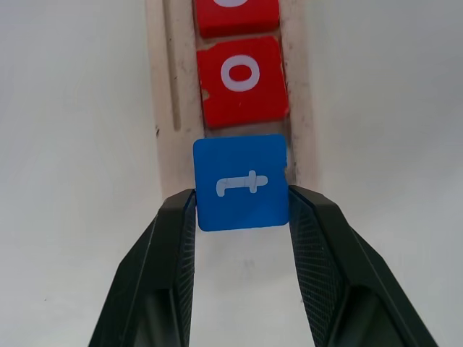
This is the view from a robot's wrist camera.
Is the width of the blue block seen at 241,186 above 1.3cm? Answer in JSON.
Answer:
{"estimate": true}
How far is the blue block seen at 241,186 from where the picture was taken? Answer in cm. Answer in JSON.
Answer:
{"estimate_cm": 9.3}
